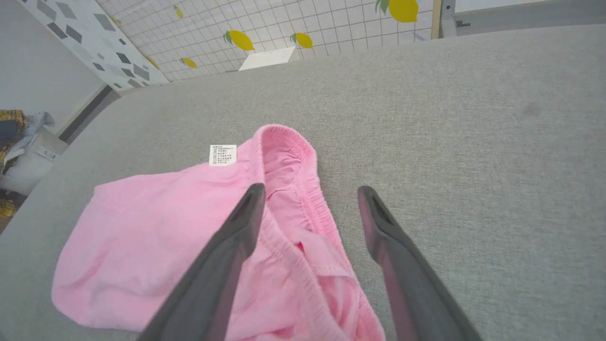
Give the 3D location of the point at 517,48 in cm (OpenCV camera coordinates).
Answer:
(22.3, -12.5, 23.2)

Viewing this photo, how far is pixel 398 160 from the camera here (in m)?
0.198

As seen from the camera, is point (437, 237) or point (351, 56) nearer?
point (437, 237)

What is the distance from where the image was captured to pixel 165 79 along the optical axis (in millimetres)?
1143

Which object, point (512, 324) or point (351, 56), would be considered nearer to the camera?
point (512, 324)

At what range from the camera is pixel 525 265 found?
5.31 inches

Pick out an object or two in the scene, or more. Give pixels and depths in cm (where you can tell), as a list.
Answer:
- cloth (142, 228)
- waistband (303, 171): 21.1 cm

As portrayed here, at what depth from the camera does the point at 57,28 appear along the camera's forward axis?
3.378ft

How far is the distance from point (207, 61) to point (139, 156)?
0.789m

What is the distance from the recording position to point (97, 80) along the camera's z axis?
1556 mm

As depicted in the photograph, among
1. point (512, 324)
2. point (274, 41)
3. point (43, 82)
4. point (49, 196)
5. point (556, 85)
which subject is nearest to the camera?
point (512, 324)

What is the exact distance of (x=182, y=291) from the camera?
5.9 centimetres

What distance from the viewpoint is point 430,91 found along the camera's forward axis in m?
0.231

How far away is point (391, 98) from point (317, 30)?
61.4cm

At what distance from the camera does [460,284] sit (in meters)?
0.141

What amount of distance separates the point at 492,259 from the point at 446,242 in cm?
2.6

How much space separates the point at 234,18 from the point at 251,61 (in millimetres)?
143

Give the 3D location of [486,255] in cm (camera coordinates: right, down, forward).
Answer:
(11.6, 5.4, 14.4)
